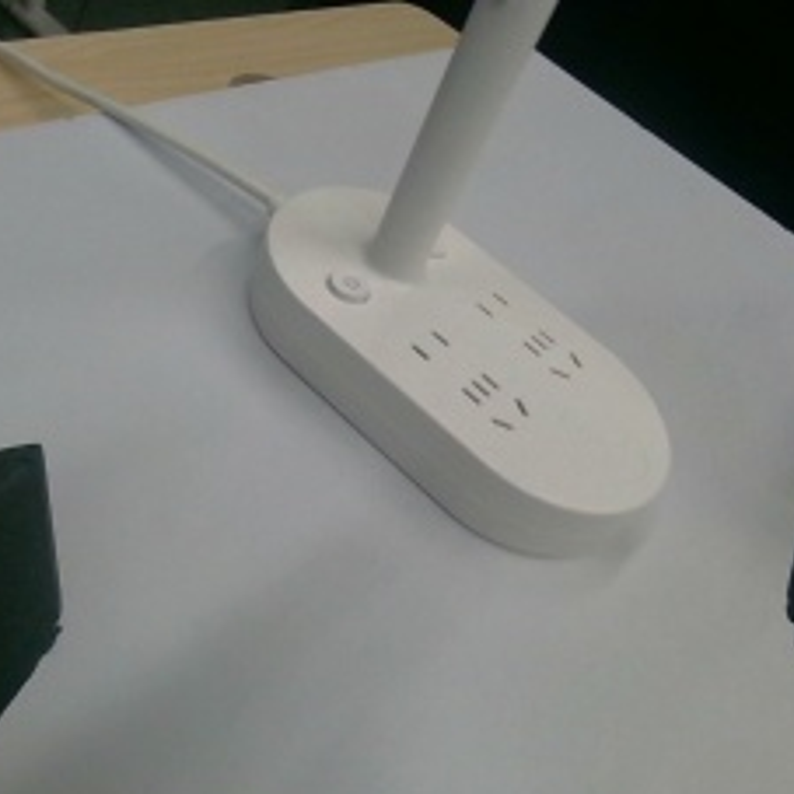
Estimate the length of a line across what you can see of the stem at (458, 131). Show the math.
Real size ≈ 2.0 cm
Endpoints: (429, 116), (486, 145)
Apparent size = √((486 - 429)² + (145 - 116)²) = 64 px
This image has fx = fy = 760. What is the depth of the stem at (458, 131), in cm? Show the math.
Distance = focal length × real size / apparent size = 760 × 2.0 / 64 = 23.8 cm
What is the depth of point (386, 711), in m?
0.215
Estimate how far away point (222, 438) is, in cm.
25.6
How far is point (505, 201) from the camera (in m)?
0.421
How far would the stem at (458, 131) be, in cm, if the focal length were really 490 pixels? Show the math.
Distance = focal length × real size / apparent size = 490 × 2.0 / 64 = 15.3 cm
